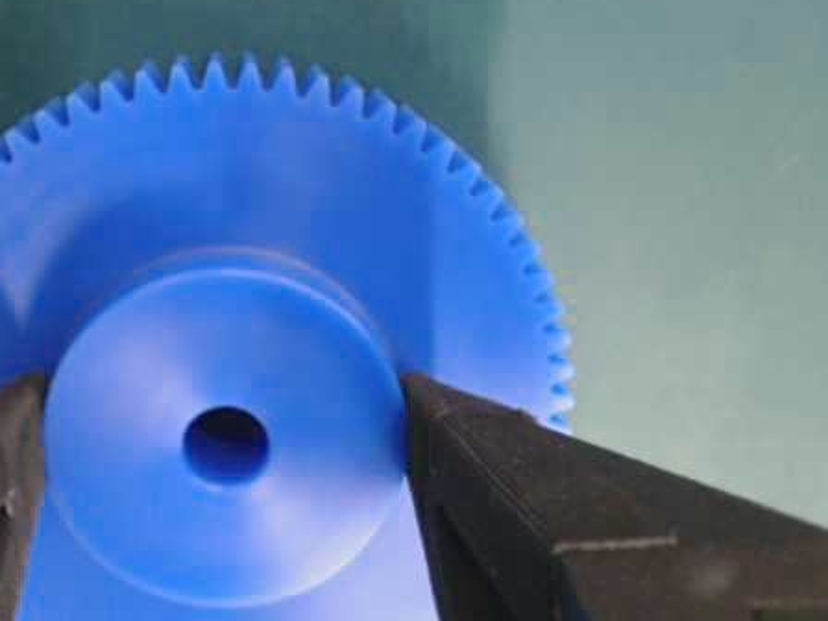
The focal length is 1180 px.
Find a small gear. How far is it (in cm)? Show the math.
Position in the image: (246, 348)
Endpoints: (46, 496), (509, 207)
Size in the image = sqrt((509 - 46)^2 + (496 - 207)^2) = 546 px
Real size: about 7.7 cm
Depth = focal length * real size / size in the image = 1180 * 7.7 / 546 = 16.6 cm
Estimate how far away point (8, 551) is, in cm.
14.8
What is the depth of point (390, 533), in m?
0.17
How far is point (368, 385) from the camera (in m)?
0.16
